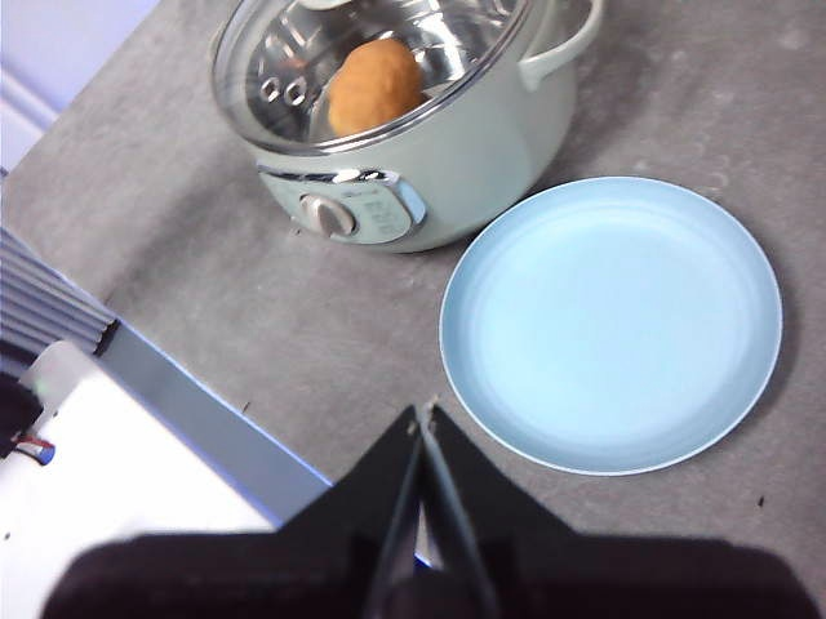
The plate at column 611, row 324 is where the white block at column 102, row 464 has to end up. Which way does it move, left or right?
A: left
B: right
B
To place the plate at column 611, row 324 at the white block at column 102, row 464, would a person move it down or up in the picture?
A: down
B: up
A
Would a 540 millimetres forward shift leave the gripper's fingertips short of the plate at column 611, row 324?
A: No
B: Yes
A
